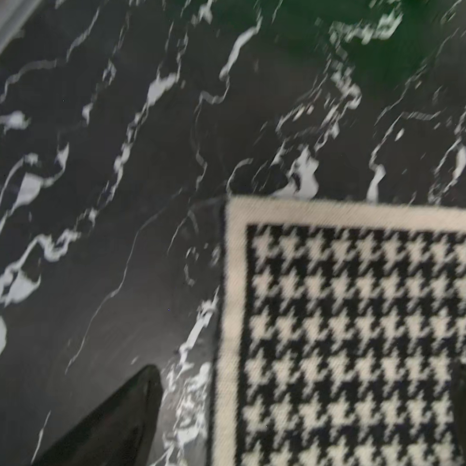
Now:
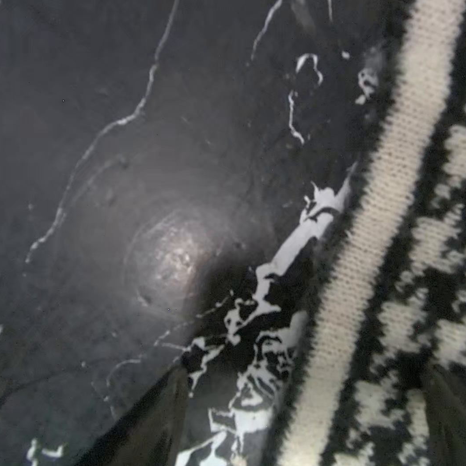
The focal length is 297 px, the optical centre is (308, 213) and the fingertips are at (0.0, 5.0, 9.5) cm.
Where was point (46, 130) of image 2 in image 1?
[78, 305]
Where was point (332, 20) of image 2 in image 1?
[198, 234]
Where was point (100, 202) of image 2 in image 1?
[103, 332]
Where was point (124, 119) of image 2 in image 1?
[114, 292]
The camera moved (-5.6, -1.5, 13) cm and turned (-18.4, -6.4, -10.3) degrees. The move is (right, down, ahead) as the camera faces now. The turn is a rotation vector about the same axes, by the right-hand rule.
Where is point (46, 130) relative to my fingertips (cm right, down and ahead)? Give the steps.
In image 1: (78, 305)
Lens distortion: small
With the camera's turn undone = (78, 305) rotated by (18.4, 6.4, 10.3) degrees = (128, 169)
Parallax in x = 128 − 46 = 82 px
Pixels from centre = 128 − 308 = -180 px
Depth = (focal length × move right − pixels from centre × move ahead) / parallax = (297 × (-5.6) − (-180) × 13) / 82 = (-1663.2 − (-2340)) / 82 = 676.8 / 82 = 8.3 cm
Right of the camera = (x − centre x) × depth / focal length = (46 − 308) × 8.3 / 297 = -7.3 cm
Down from the camera = (y − centre y) × depth / focal length = (130 − 213) × 8.3 / 297 = -2.3 cm
From the fingertips = (right, down, depth) − fingertips = (-7.3, -2.3, 8.3) − (0.0, 5.0, 9.5) = (-7.3, -7.3, -1.2) cm
Would the fingertips close on that exact spot? no
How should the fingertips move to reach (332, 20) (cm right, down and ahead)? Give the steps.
In image 1: (198, 234)
Lens distortion: small, but non-square pixels can throw off triangulation
Depth ≈ 7.8 cm
Right of the camera ≈ 0.6 cm
Down from the camera ≈ -4.8 cm
From the fingertips = (right, down, depth) − fingertips = (0.6, -4.8, 7.8) − (0.0, 5.0, 9.5) = (0.6, -9.8, -1.7) cm
Would the fingertips close on that exact spot? no
